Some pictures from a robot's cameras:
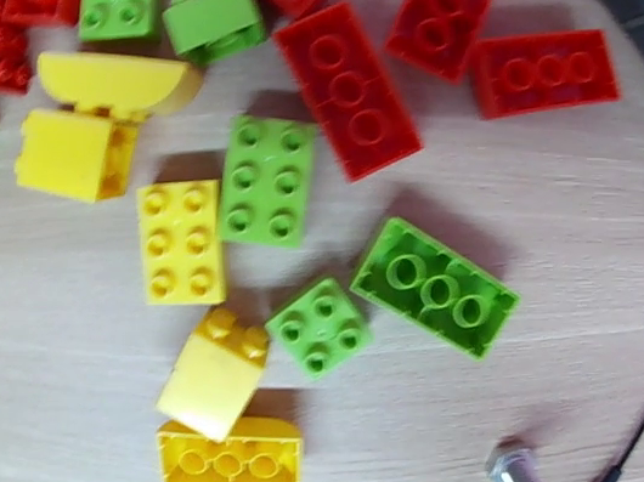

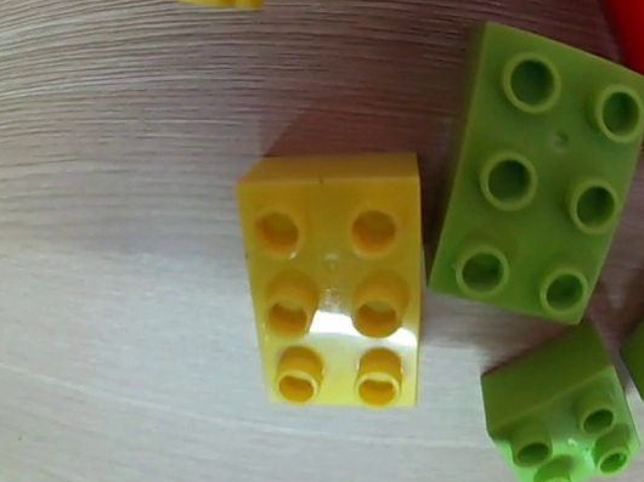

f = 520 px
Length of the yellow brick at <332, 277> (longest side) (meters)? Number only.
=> 0.049
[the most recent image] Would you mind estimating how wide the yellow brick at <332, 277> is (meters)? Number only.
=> 0.031
